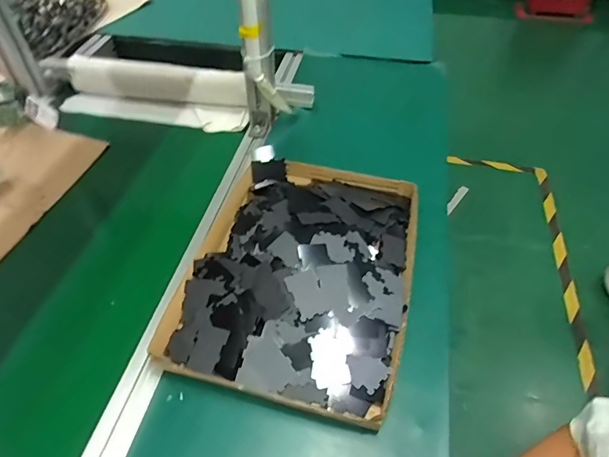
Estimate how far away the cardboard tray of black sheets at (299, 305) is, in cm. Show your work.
Edge pixels: (328, 167), (263, 398)
Real span ≈ 29.5 cm
Span in pixels = √((328 − 263)² + (398 − 167)²) = 240 px
Focal length ≈ 430 px
Depth = focal length × real span ÷ span in pixels = 430 × 29.5 ÷ 240 = 52.9 cm
